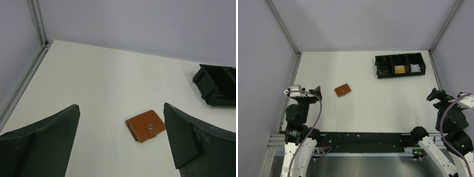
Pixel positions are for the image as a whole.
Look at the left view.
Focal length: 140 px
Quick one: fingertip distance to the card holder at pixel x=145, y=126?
approximately 30.7 centimeters
